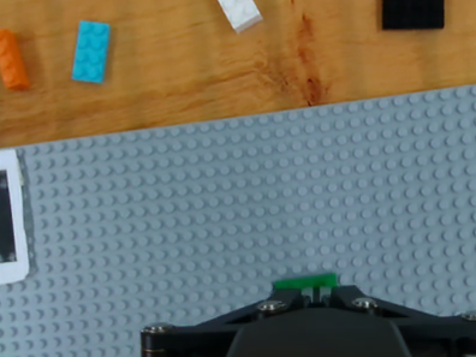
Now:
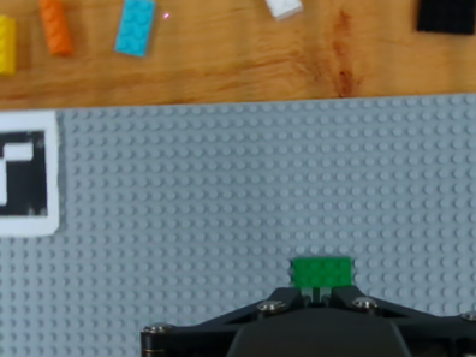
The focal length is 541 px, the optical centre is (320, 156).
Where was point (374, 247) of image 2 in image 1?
[359, 259]
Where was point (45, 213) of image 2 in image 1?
[13, 257]
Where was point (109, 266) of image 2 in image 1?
[85, 307]
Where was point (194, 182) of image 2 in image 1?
[164, 209]
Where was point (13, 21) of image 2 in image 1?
out of view
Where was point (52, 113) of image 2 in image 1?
[12, 151]
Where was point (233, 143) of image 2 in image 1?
[202, 164]
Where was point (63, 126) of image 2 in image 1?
[24, 164]
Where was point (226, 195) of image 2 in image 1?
[199, 220]
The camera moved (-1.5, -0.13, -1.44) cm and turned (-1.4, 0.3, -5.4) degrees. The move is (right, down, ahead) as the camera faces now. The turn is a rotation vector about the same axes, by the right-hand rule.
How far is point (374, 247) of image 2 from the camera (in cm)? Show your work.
In image 1: (359, 259)
Lens distortion: small
Without the rotation = (359, 259) rotated by (1.4, -0.3, 5.4) degrees = (347, 248)
Parallax in x = 347 - 374 = -27 px
Pixels from centre = 347 - 320 = 27 px
Depth = (focal length · move right - pixels from centre · move ahead) / parallax = (541 · (-1.5) - 27 · (-1.44)) / (-27) = (-811.5 - (-38.88)) / (-27) = -772.62 / (-27) = 28.6 cm
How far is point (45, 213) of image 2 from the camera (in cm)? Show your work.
In image 1: (13, 257)
Lens distortion: small
Without the rotation = (13, 257) rotated by (1.4, -0.3, 5.4) degrees = (3, 214)
Parallax in x = 3 - 45 = -42 px
Pixels from centre = 3 - 320 = -317 px
Depth = (focal length · move right - pixels from centre · move ahead) / parallax = (541 · (-1.5) - (-317) · (-1.44)) / (-42) = (-811.5 - 456.48) / (-42) = -1267.98 / (-42) = 30.2 cm
